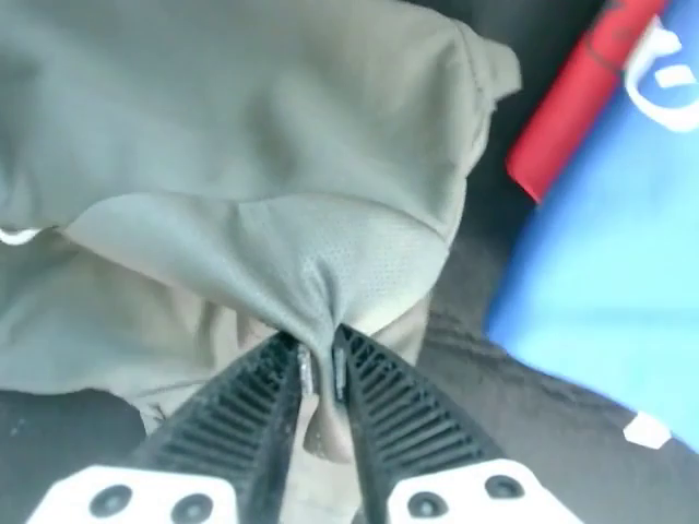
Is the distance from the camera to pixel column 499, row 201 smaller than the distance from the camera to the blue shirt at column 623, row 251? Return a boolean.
false
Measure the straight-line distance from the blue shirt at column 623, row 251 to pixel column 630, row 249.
roughly 0.003 metres
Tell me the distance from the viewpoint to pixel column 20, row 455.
roughly 0.248 metres
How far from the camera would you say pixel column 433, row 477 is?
roughly 0.076 metres
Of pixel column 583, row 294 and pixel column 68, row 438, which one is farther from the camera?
pixel column 68, row 438
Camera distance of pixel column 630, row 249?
roughly 0.167 metres
